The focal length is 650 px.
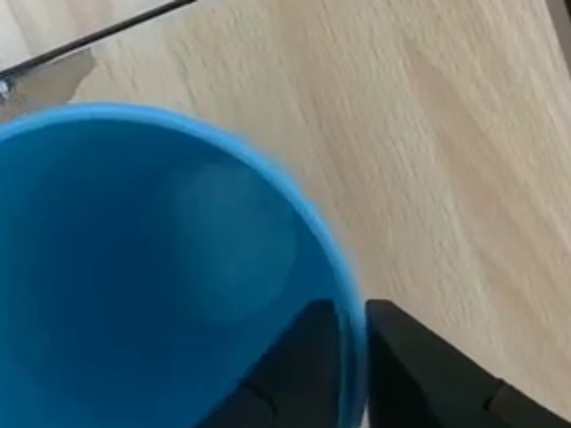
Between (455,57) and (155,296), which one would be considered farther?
(455,57)

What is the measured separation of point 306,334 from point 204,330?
0.09 meters

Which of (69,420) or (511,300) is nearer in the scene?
(69,420)

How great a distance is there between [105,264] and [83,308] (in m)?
0.01

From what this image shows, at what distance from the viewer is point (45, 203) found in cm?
12.9

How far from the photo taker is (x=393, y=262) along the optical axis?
205 mm

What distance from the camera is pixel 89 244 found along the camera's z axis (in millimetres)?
155

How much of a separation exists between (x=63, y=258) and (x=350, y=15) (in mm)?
110

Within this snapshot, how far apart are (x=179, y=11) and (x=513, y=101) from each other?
0.10 meters

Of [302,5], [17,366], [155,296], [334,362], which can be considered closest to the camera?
[334,362]

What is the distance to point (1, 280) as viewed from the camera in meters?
0.13

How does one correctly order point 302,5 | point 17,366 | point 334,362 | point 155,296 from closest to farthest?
point 334,362 < point 17,366 < point 155,296 < point 302,5

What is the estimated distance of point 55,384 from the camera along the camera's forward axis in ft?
0.44

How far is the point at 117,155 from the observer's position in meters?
0.13

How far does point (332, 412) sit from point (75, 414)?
0.08 m

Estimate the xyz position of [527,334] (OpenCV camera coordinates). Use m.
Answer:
(0.078, 0.039, 0.209)

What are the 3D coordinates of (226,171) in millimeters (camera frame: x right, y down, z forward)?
(-16, -11, 175)

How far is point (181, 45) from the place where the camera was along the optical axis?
7.73 inches

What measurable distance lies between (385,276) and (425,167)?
36 mm

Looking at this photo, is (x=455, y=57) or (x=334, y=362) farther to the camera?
(x=455, y=57)

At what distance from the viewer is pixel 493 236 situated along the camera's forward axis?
0.20 m

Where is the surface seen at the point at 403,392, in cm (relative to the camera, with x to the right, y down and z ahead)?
(1.5, 2.3, 8.3)

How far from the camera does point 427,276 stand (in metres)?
0.21
